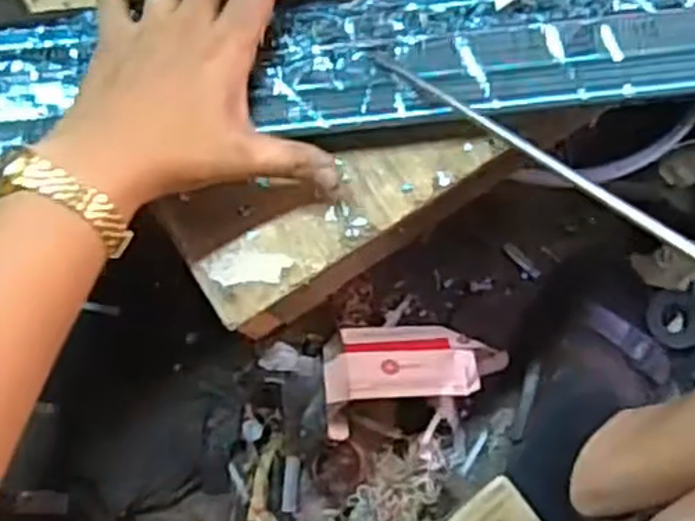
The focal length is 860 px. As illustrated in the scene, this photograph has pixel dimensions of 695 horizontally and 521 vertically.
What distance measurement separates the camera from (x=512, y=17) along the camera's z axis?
0.45m

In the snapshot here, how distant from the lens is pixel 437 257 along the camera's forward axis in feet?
2.58

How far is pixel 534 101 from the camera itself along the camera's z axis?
1.458 feet

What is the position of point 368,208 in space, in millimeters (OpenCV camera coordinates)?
(11, -29, 457)

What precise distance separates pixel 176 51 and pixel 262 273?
123 mm

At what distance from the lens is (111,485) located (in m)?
0.73

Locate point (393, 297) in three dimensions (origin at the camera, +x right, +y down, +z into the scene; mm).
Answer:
(41, 31, 787)

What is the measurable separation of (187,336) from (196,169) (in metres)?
0.37

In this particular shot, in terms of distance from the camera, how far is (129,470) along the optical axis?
2.417ft

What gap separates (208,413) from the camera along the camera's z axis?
2.445 feet

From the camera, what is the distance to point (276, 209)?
45.9cm

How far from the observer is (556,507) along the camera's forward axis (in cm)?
69.8

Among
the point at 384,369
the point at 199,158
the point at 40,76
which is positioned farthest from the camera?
the point at 384,369

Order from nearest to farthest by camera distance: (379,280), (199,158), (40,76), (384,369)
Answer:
(199,158) → (40,76) → (384,369) → (379,280)

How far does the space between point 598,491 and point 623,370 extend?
0.13 metres

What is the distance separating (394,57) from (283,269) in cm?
12.6

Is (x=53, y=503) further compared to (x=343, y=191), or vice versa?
(x=53, y=503)

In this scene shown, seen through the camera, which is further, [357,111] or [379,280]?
[379,280]

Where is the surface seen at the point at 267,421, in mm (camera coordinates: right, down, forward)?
(-68, 134, 740)

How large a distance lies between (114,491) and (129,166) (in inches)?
17.27

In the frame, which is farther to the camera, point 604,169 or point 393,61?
point 604,169

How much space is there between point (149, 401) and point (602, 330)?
0.39 metres

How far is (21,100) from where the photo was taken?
0.44 meters
